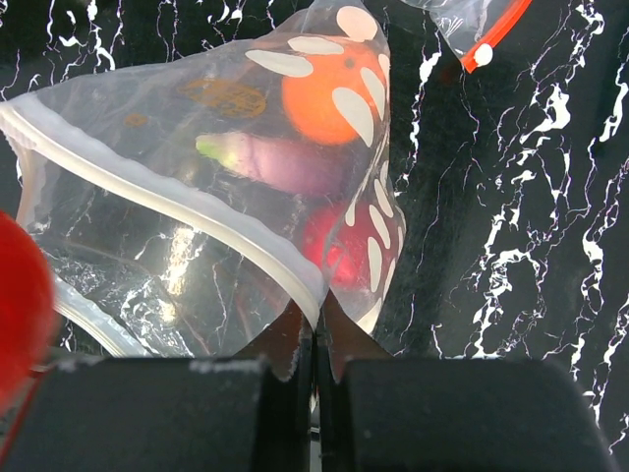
Question: The surface at (x=570, y=161) is less than 20 cm from camera, true? Yes or no?
Answer: No.

Question: How far off is the surface at (x=53, y=80) from whoever took this picture? Report lengths in cm. Round it.
Answer: 35

Question: For the log: distance between the surface at (x=600, y=195) and the surface at (x=570, y=161)? Report lengths in cm. Round it.
Answer: 5

Question: Let me check the distance from the surface at (x=521, y=167) to the surface at (x=7, y=155). Report lengths in cm. Round it.
Answer: 49

Question: Depth of the surface at (x=521, y=167) from the viewer? Report lengths in cm. Round it.
Answer: 36

Question: What's the 3D distance the surface at (x=53, y=80) to the surface at (x=421, y=224)? Report lengths in cm. Round it.
Answer: 36

Question: Please tell me the depth of the surface at (x=593, y=53) as seen from the camera. Report lengths in cm. Round it.
Answer: 34

Question: Is the surface at (x=421, y=224) out past 90 cm from the camera? Yes or no?
Answer: No.

